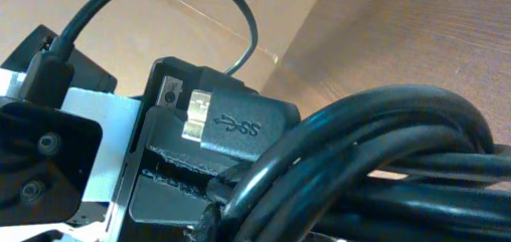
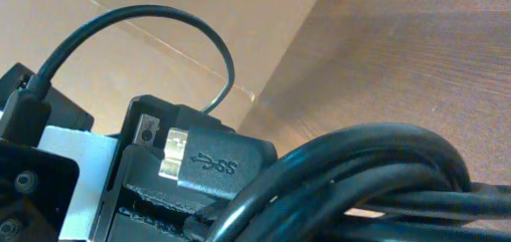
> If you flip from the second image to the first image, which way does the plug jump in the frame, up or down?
Up.
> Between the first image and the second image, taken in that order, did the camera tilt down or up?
Up.
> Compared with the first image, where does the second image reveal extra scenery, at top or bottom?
Top.
